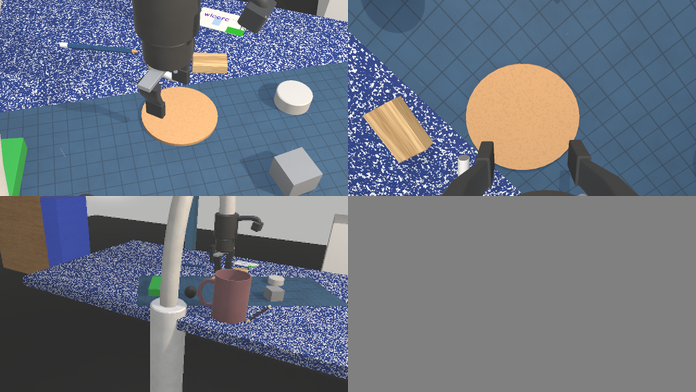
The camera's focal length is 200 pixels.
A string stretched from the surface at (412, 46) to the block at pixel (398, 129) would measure 2.8 in.
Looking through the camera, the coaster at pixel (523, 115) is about 7.0 in away.
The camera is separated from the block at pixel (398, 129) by 6.7 in.
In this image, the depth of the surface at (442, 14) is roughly 6.3 in.
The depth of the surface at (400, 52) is 6.6 in.
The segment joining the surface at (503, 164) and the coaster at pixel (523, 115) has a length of 2.1 in.
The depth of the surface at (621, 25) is 6.4 in.
